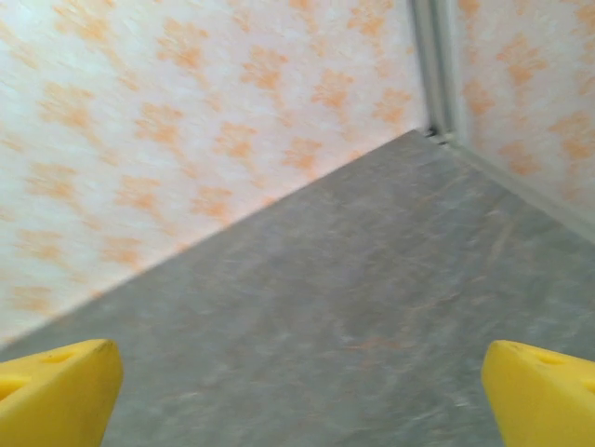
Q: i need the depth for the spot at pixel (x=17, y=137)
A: About 15.5 inches
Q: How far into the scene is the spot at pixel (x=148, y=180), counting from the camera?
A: About 18.2 inches
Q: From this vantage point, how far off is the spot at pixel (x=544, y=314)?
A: About 10.7 inches
